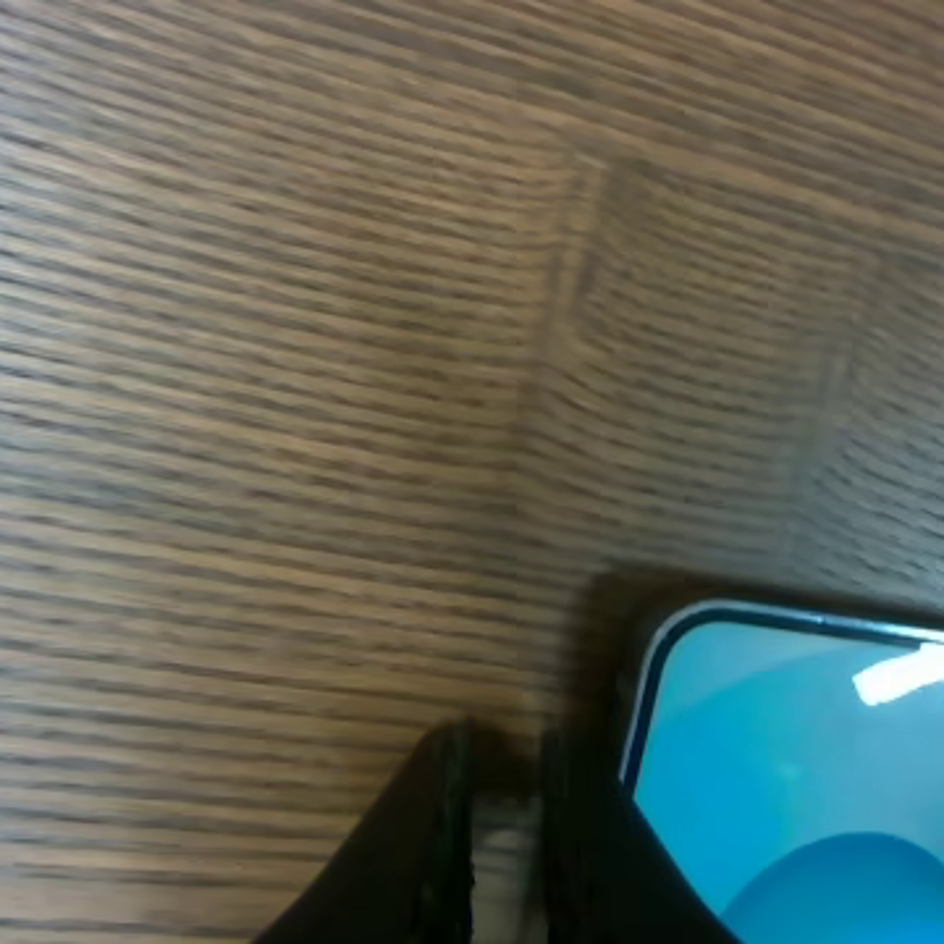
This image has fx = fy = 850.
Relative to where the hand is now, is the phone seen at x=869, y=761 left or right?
It's right for the phone seen at x=869, y=761.
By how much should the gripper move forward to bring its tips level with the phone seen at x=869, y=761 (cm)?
Around 0.8 cm to go.
